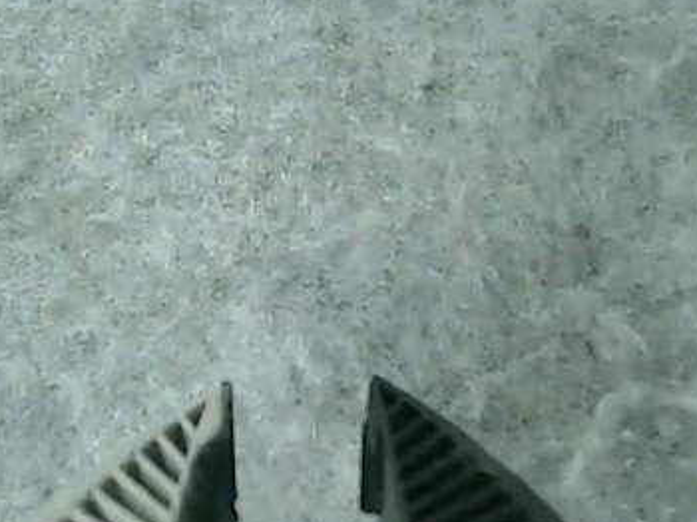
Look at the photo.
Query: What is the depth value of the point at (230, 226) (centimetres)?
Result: approx. 19.7 centimetres
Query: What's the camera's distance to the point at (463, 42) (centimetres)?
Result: approx. 20.1 centimetres
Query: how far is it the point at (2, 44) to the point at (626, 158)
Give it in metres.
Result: approx. 0.145 metres
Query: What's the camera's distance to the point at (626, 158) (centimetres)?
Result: approx. 19.0 centimetres
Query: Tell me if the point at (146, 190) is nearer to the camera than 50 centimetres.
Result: yes
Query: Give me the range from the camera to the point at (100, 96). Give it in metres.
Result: approx. 0.208 metres
